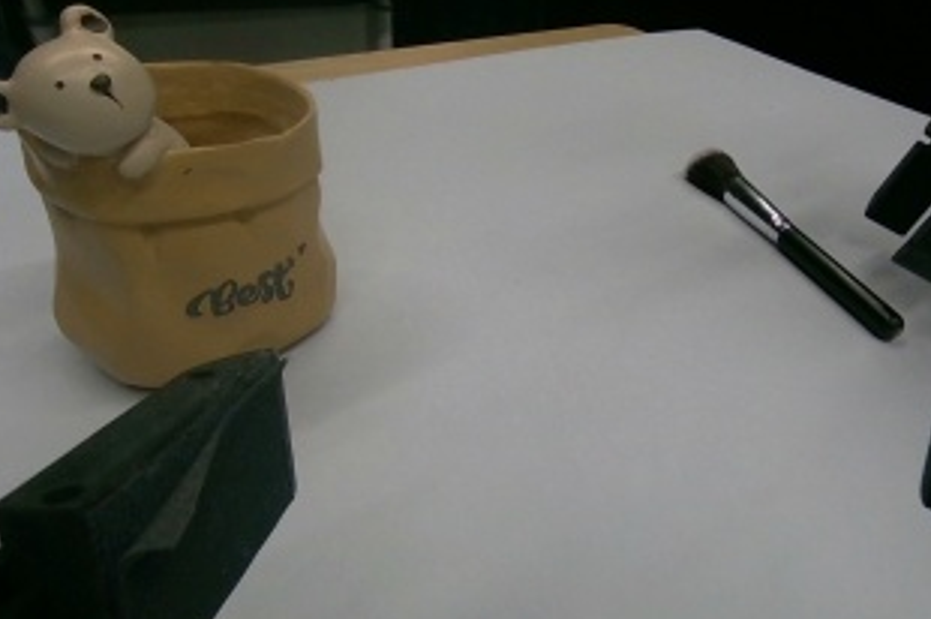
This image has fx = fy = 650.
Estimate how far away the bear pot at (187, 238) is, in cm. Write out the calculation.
Physical size ≈ 7.6 cm
Opposite edges: (52, 229), (316, 121)
Size in the image = √((316 - 52)² + (229 - 121)²) = 285 px
Distance from the camera = focal length · physical size / size in the image = 650 · 7.6 / 285 = 17.3 cm
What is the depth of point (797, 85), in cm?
54.4
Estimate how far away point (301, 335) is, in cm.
22.3
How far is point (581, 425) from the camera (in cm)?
21.6
